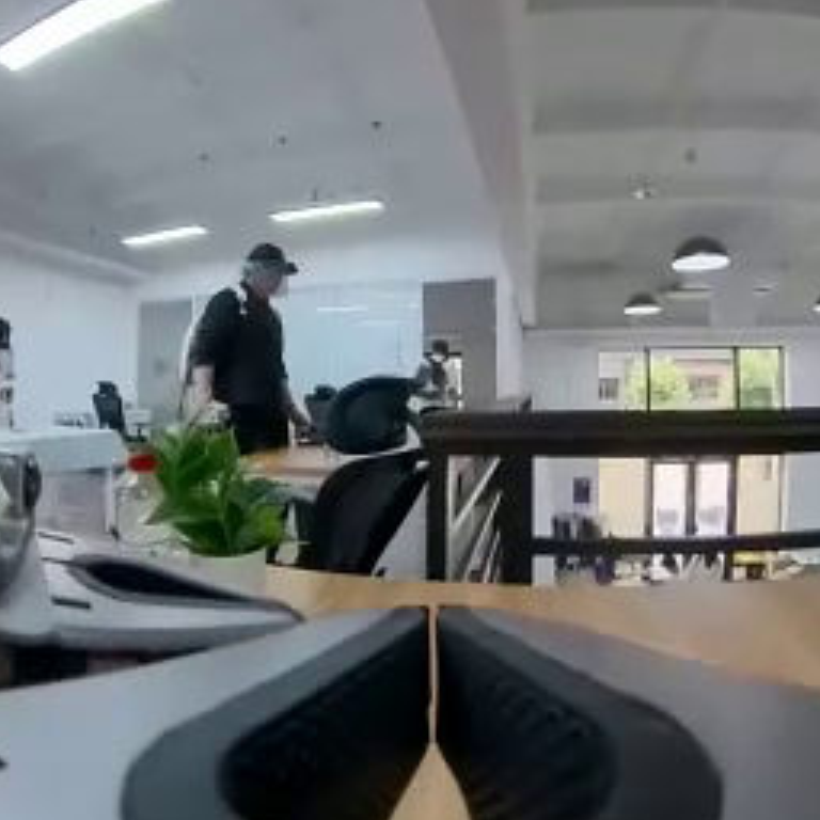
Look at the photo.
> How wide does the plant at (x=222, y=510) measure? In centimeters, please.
15.9 cm
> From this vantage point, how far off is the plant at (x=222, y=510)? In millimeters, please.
575 mm
